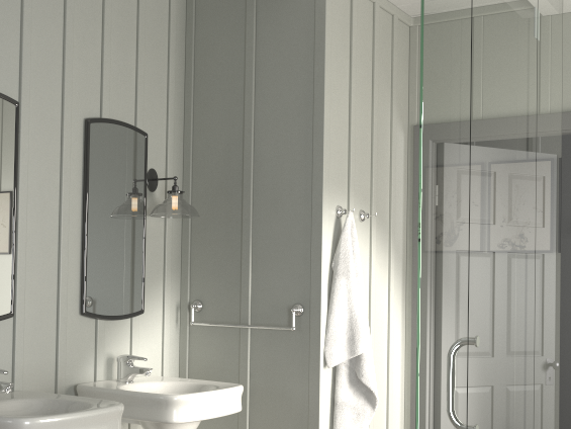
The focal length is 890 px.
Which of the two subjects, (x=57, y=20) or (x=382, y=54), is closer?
(x=57, y=20)

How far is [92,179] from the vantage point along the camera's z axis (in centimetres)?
375

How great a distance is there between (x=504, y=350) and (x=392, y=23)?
10.8 ft

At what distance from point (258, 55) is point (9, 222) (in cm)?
150

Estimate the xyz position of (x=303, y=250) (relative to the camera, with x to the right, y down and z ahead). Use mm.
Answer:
(79, 162, 4035)

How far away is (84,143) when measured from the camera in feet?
12.3

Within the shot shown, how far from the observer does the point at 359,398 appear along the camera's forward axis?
4.07m

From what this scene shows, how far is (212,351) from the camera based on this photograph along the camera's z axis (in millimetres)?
4225

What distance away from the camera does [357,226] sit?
434 cm

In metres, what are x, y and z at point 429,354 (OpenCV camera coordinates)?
(0.28, 0.28, 1.79)

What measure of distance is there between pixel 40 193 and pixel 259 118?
1159 millimetres

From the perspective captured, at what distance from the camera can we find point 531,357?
5.57ft

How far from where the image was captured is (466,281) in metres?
1.77

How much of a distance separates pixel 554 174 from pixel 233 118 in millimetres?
2692

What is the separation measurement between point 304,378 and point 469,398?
229 centimetres

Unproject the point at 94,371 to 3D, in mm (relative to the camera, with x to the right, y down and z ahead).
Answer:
(-818, 675, 3751)

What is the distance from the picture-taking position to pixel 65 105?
3628 mm

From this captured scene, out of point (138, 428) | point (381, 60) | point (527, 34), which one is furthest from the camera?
point (381, 60)

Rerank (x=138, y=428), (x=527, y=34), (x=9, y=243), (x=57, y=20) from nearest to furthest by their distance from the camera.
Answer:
(x=527, y=34) → (x=9, y=243) → (x=57, y=20) → (x=138, y=428)

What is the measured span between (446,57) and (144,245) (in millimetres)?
2465

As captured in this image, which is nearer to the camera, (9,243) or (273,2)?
(9,243)

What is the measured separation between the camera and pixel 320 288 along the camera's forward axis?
3973 mm

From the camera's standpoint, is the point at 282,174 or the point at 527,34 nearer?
the point at 527,34
